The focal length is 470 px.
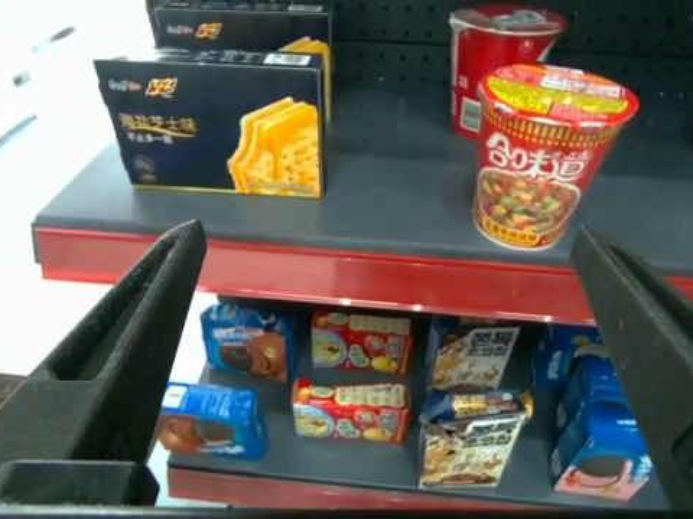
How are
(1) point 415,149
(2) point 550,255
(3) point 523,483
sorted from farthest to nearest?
(3) point 523,483, (1) point 415,149, (2) point 550,255

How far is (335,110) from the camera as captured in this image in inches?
19.58

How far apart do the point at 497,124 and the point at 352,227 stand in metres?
0.118

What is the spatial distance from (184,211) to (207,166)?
1.57 inches

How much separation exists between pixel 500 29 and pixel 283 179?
21.4cm

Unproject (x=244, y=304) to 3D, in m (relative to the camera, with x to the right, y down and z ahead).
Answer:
(-0.147, 0.066, 0.687)

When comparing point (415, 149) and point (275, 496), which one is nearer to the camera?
point (415, 149)

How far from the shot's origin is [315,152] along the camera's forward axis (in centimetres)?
35.0

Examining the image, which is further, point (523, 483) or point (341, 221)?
point (523, 483)

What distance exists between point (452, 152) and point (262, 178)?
179 millimetres

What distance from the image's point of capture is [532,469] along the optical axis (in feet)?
1.960

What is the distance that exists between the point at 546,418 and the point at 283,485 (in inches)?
14.42

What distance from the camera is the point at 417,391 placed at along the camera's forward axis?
66.2 cm

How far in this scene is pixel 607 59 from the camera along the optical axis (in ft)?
1.688

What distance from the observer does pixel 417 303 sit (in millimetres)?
331

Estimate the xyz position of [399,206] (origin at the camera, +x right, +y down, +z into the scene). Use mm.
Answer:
(40, -40, 362)

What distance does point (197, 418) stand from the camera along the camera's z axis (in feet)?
1.832

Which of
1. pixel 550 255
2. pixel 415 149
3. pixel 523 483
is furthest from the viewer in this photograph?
pixel 523 483

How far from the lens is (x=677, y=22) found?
0.491m

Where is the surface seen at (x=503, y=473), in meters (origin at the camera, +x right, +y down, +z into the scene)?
(0.199, 0.272, 0.593)

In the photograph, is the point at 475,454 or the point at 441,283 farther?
the point at 475,454

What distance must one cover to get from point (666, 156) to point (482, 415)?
310 millimetres

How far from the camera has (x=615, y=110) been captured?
0.885 feet
